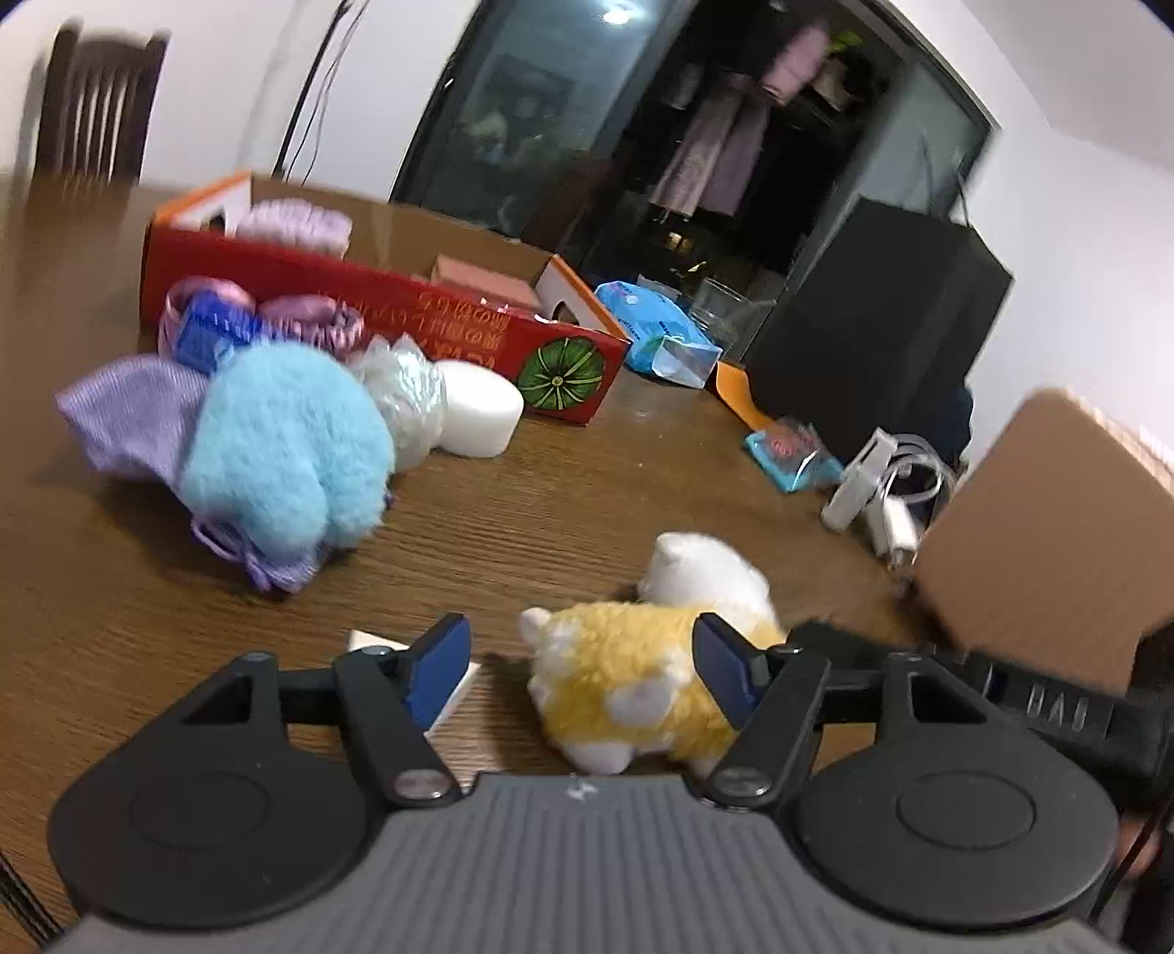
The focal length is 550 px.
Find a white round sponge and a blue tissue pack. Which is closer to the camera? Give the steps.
White round sponge: at (483, 412), depth ≈ 29.0 cm
Blue tissue pack: at (670, 349), depth ≈ 53.5 cm
Comparison: 29.0 < 53.5
Answer: white round sponge
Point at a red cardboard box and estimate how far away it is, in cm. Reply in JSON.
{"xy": [560, 365], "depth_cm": 34.9}
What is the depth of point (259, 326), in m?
0.21
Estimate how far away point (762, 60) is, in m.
1.85
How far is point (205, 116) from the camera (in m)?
1.06
